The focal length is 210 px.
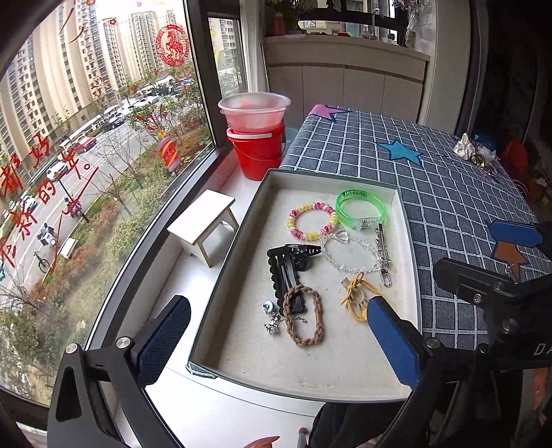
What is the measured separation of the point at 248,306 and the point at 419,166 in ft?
1.463

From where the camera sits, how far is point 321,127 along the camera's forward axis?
0.519 metres

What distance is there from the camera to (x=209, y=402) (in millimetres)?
526

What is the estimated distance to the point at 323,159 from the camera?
1.331 feet

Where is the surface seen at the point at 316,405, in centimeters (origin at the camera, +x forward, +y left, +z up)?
(50.4, -13.3, -59.1)

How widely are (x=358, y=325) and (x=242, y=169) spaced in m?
1.217

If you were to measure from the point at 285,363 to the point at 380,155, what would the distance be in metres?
0.435

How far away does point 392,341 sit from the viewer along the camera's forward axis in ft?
0.238

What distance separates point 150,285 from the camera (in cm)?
76.4

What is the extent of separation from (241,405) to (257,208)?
676 mm

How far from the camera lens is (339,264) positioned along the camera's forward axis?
23.7 cm

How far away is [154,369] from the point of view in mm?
61

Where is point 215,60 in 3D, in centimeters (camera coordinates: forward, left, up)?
(91.3, 34.5, 93.2)

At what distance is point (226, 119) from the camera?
1.159 metres

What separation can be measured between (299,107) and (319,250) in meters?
1.486

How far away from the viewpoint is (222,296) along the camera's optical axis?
0.681ft

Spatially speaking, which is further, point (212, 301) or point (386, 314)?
point (212, 301)

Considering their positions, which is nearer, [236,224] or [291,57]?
[236,224]

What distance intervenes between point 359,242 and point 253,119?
3.059ft

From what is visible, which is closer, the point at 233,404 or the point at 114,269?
the point at 233,404

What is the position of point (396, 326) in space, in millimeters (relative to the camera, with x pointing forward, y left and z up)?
(74, -52, -43)

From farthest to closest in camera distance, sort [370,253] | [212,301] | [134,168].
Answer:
[134,168] → [370,253] → [212,301]

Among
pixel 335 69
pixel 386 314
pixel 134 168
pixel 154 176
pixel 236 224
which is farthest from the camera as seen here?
pixel 335 69
